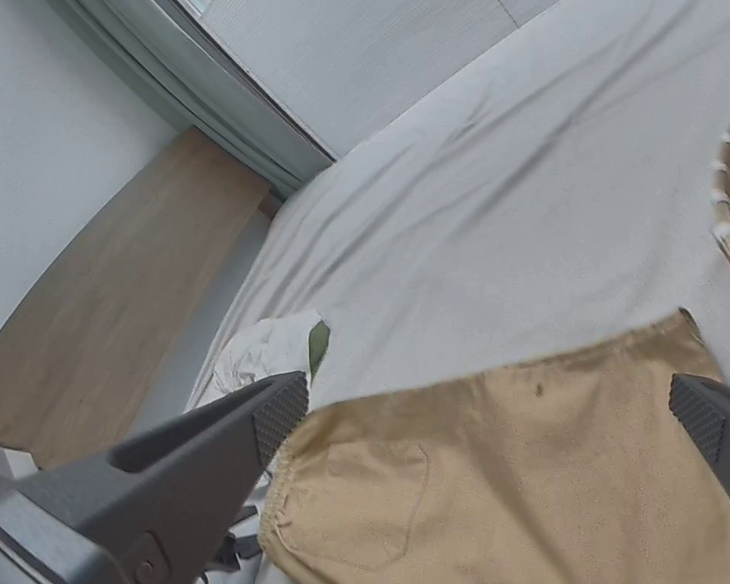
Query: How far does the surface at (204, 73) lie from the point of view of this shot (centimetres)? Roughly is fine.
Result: 122 centimetres
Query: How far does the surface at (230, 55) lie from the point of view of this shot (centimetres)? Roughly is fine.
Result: 130 centimetres
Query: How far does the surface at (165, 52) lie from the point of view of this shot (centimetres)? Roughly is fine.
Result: 117 centimetres
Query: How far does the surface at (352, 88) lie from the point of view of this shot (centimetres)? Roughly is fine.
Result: 128 centimetres
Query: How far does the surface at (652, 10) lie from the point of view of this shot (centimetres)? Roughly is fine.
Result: 41 centimetres
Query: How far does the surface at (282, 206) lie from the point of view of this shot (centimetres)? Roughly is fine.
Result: 155 centimetres
